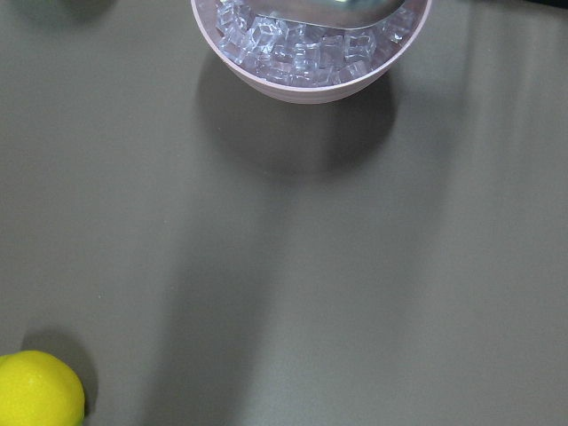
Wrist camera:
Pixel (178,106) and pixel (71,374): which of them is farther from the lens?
Pixel (178,106).

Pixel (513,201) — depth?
39.3 centimeters.

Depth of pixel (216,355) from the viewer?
38.5 centimeters.

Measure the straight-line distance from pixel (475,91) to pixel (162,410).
43.2 centimeters.

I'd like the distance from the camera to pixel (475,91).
41.3 centimeters.

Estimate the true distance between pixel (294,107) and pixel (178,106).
12.0 centimeters.

